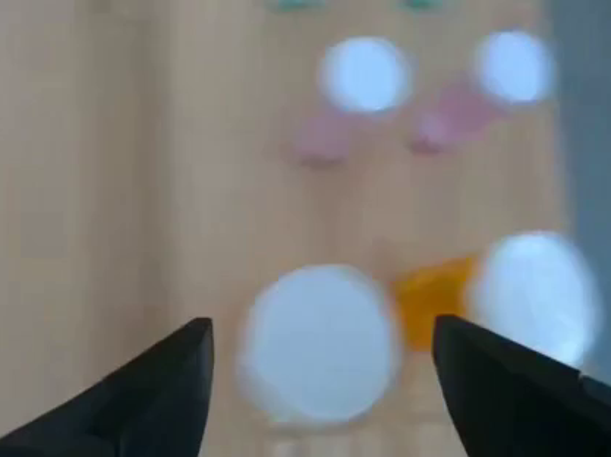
How does the arm need to move the fingertips, in the gripper frame, to reach the pink bottle at pixel (364, 66) in mm? Leave out the unit. Count right and up and forward as positive.
Answer: (18, 61, 71)
